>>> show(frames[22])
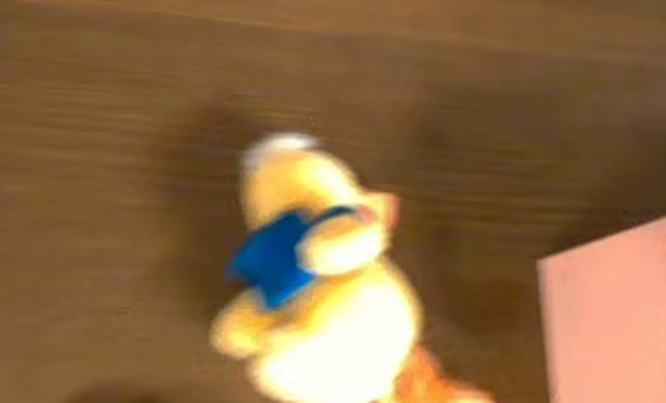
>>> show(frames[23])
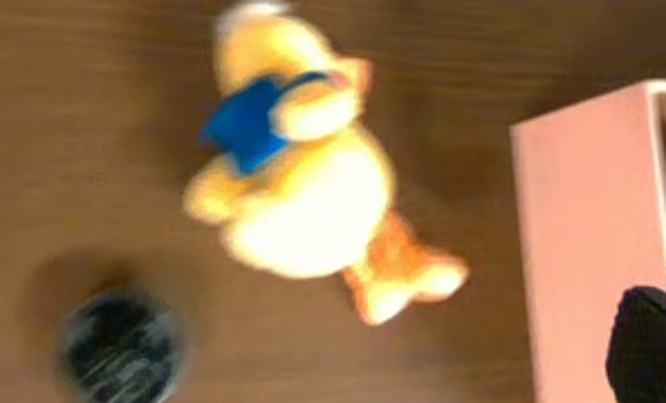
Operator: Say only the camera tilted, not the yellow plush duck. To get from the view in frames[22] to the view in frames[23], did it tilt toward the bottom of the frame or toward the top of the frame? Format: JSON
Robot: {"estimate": "toward the bottom of the frame"}
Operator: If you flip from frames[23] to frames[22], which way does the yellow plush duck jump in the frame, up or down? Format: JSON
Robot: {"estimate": "down"}
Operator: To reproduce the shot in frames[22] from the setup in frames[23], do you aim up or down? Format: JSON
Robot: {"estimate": "up"}
